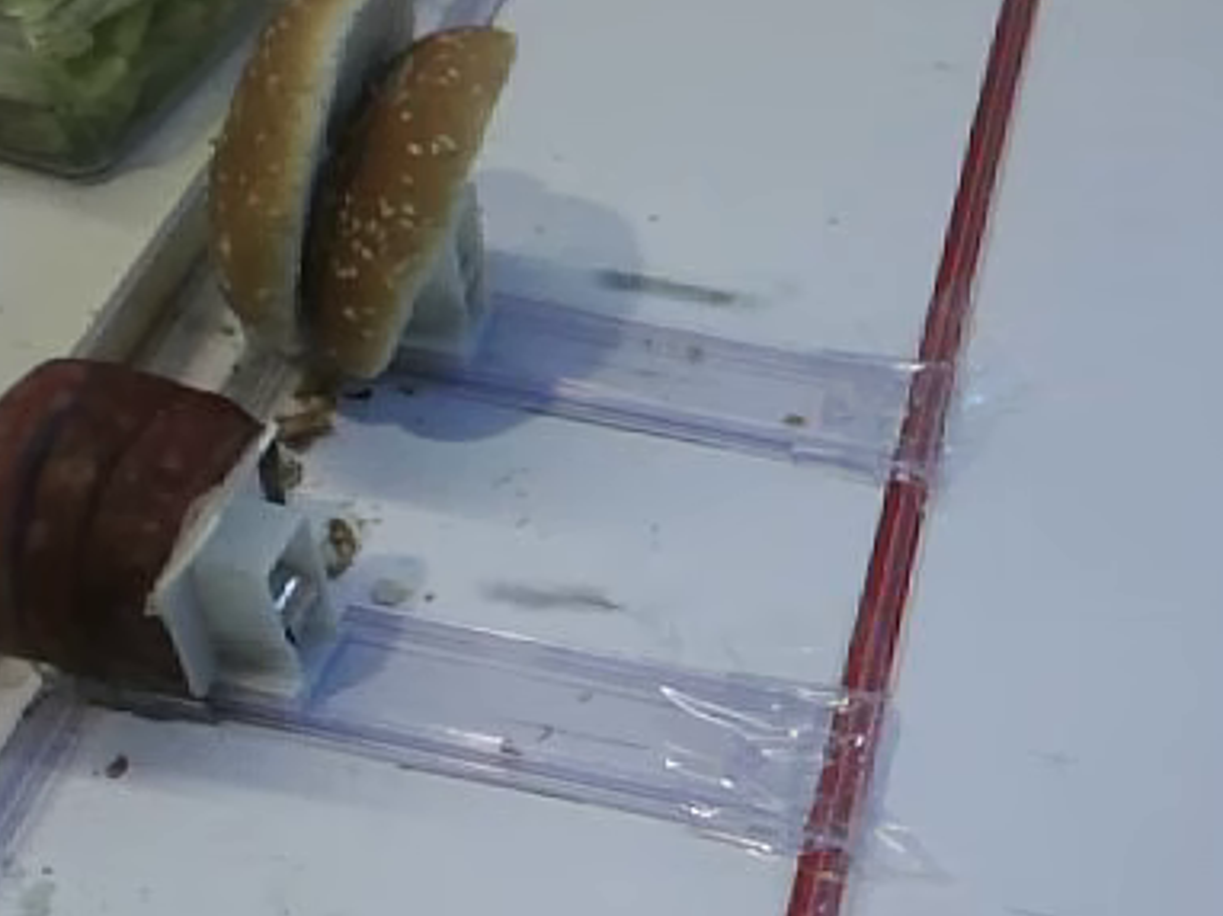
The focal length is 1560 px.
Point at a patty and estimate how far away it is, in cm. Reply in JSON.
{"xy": [88, 517], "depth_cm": 29.5}
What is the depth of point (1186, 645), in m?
0.363
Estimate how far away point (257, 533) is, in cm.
30.9
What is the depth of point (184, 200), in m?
0.398
